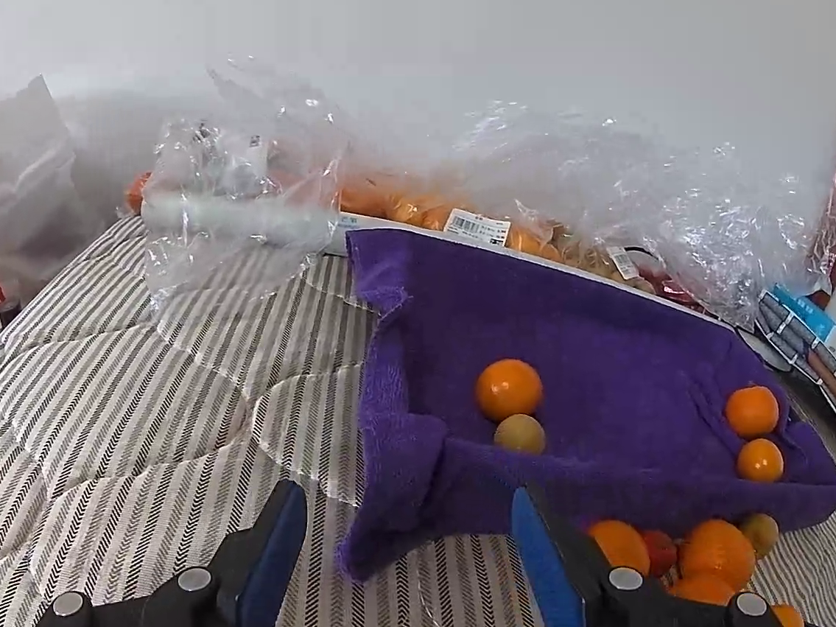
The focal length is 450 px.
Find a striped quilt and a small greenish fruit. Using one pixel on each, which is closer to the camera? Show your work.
Striped quilt: at (86, 454), depth ≈ 15.4 cm
Small greenish fruit: at (521, 433), depth ≈ 19.4 cm
Depths: 15.4 < 19.4
Closer to the camera: striped quilt
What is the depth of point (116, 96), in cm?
36.1
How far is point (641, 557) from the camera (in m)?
0.152
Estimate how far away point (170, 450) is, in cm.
17.0
